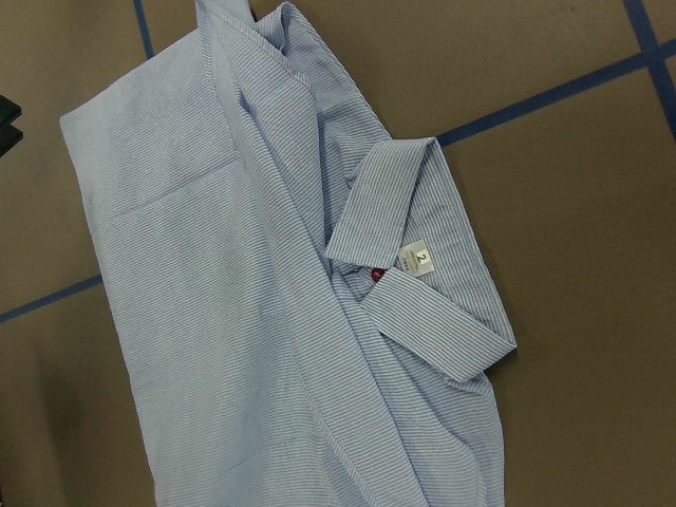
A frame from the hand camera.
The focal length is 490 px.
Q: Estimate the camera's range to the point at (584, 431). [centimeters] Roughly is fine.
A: It's 33 cm away.
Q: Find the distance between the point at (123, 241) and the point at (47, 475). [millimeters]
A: It's about 299 mm.
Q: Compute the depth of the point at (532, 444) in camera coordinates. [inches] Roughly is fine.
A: Maybe 14 in.
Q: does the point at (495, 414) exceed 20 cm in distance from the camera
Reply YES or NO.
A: YES.
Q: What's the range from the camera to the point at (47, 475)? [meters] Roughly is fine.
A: The point at (47, 475) sits about 0.56 m away.
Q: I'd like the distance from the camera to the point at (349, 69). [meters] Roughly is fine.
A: Maybe 0.40 m.
